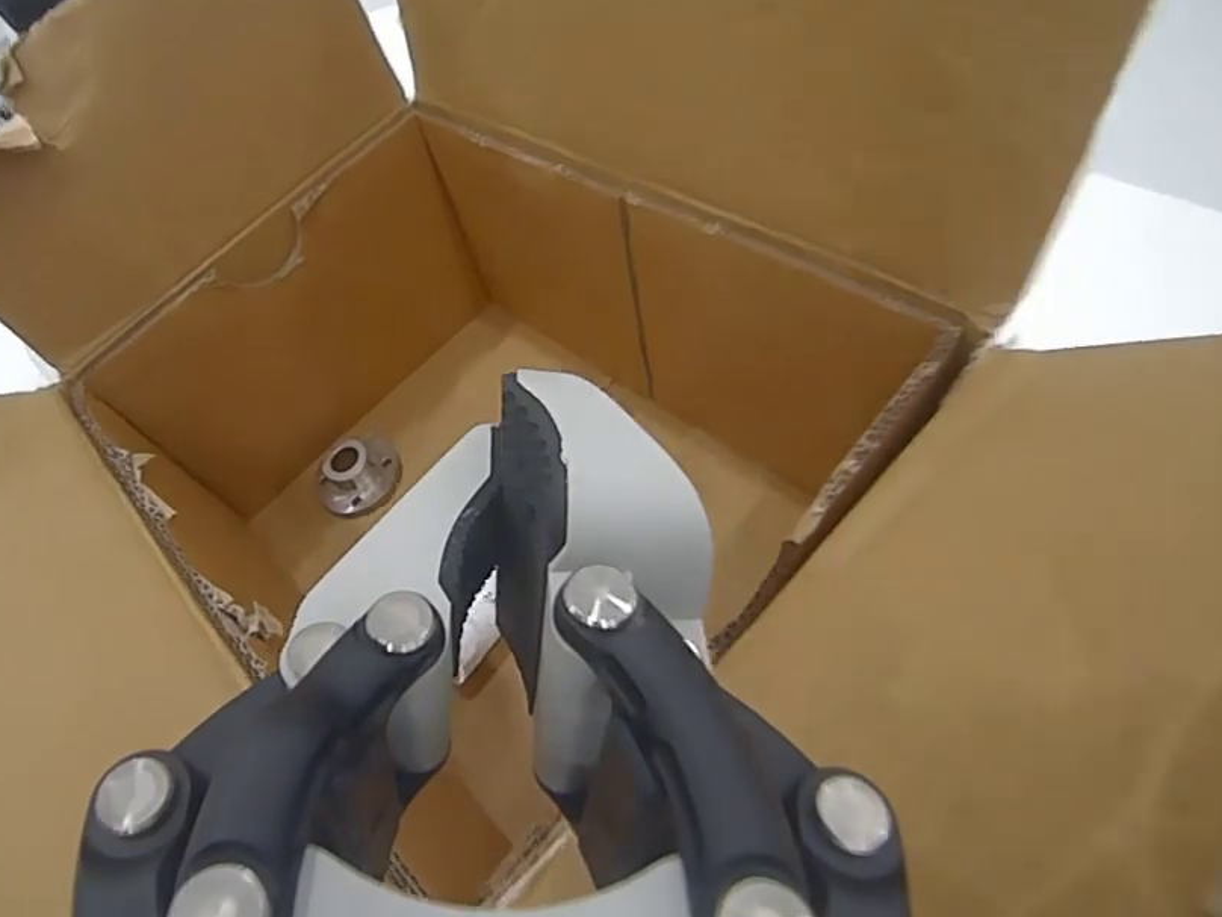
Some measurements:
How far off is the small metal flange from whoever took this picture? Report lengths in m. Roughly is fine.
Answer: 0.43
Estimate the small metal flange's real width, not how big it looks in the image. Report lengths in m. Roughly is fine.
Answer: 0.05
